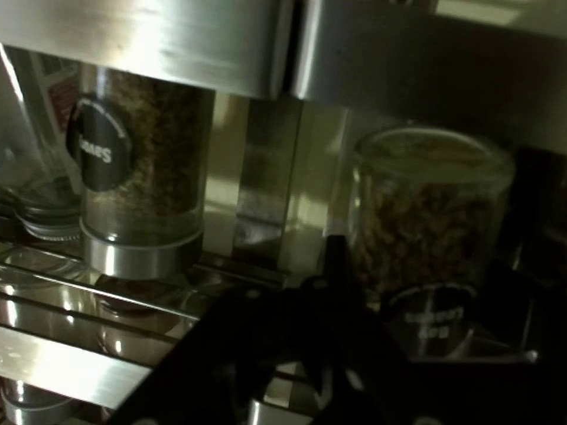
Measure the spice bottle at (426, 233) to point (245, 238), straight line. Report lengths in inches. 4.7 in
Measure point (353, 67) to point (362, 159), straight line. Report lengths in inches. 1.2 in
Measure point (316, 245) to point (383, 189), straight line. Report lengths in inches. 3.9 in
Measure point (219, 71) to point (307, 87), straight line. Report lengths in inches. 0.9 in
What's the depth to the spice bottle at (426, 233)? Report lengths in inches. 4.7 in
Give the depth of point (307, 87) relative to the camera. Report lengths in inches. 4.2 in
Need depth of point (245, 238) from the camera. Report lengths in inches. 8.8 in
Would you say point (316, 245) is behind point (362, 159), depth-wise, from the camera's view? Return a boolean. true
